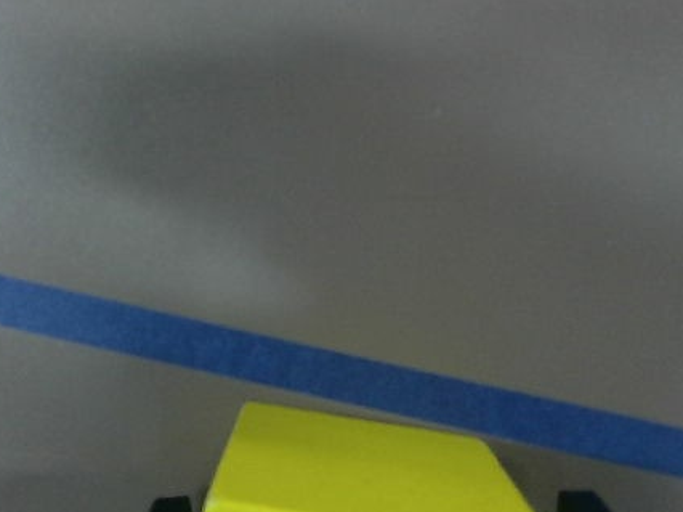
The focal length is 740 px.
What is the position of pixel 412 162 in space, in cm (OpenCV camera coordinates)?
(1.4, -1.9, 14.9)

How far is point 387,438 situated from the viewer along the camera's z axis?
0.143 m

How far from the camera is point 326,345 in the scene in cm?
15.1

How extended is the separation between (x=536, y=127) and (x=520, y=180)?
0.011 m

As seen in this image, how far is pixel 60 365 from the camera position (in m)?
0.150

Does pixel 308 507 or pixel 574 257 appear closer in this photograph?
pixel 308 507

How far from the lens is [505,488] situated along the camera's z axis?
0.417 ft

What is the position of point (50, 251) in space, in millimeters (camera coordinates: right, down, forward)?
(-59, -1, 148)

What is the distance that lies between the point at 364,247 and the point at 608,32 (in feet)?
0.210

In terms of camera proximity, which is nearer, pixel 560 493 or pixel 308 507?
pixel 308 507

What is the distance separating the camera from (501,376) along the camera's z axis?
15.3 cm

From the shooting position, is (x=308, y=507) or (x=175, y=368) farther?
(x=175, y=368)

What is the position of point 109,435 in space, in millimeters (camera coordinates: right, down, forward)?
(-48, 37, 151)

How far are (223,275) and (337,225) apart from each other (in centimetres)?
2.5

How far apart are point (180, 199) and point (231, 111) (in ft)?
0.067

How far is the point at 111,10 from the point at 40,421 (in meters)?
0.084

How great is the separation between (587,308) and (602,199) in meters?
0.022

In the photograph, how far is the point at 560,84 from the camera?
0.149m

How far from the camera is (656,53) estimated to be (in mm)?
149

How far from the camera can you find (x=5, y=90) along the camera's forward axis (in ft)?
0.479

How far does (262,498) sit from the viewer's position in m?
0.103
